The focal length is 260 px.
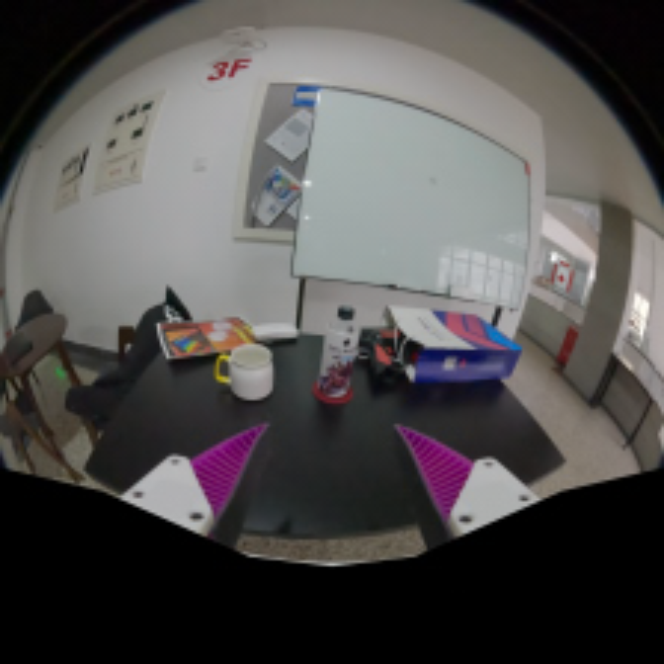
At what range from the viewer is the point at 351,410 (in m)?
0.51

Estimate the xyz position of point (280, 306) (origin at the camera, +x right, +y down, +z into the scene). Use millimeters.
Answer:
(-312, -146, 1523)

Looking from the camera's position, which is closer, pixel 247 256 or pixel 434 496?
pixel 434 496

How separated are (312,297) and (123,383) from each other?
1.11 meters

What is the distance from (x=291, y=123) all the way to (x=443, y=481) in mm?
1558

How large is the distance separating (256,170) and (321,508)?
1.46 meters

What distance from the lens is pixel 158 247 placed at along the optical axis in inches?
50.00

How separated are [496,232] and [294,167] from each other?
1094 millimetres

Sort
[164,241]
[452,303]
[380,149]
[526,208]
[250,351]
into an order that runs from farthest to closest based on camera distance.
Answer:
[452,303], [164,241], [526,208], [380,149], [250,351]

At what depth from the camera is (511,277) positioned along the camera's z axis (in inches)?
43.78

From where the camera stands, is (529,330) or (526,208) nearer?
(526,208)

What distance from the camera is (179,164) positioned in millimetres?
1070

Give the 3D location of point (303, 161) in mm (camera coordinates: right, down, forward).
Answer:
(-153, -906, 1166)

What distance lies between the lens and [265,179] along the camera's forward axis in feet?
3.89

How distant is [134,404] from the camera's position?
0.39 meters

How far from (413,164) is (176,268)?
1412mm

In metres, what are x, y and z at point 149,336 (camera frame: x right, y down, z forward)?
(-0.639, 0.018, 0.741)

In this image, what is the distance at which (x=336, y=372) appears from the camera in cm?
50.5

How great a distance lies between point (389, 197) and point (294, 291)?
30.80 inches

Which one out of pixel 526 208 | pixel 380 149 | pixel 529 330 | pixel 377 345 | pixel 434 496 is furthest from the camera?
pixel 529 330

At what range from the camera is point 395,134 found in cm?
84.7

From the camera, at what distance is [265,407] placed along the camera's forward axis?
479 millimetres

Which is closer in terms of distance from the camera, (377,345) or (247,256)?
(377,345)
